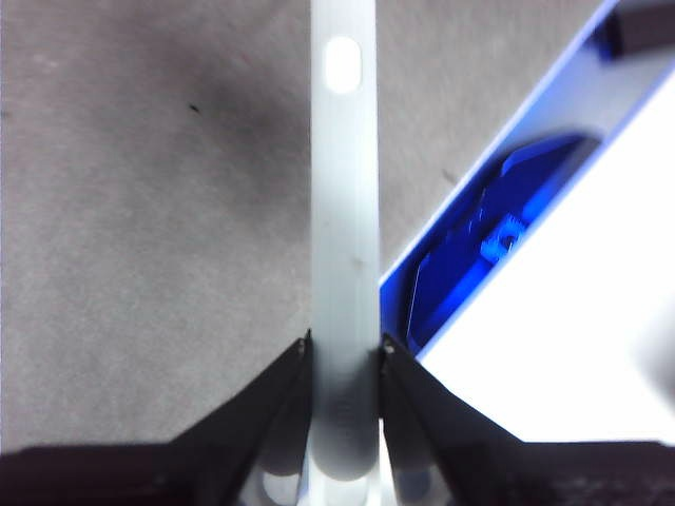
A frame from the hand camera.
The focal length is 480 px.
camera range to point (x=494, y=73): 0.274 m
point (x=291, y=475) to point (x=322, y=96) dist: 0.088 m
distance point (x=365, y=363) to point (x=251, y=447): 0.043 m
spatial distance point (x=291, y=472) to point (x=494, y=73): 0.246 m
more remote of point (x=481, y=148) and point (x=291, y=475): point (x=481, y=148)
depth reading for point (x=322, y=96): 0.116 m
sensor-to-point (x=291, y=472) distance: 0.105 m
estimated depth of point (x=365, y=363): 0.115 m
